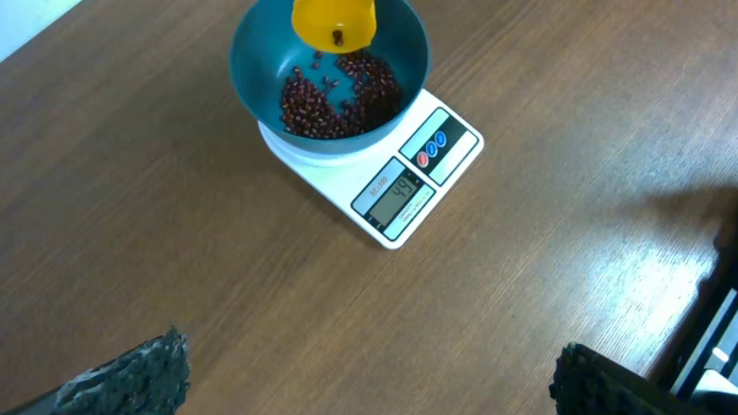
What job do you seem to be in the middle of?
Weighing out beans

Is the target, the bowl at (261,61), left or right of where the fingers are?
Left.

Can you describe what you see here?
A blue bowl holding small dark red beans sits on a white digital scale on a wooden table, with a yellow container tipped over the bowl and two dark gripper fingers at the bottom of the view.

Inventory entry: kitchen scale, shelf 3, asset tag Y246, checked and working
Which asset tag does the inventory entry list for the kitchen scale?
Asset tag Y246

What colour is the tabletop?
The tabletop is brown.

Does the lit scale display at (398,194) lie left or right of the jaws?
Right.

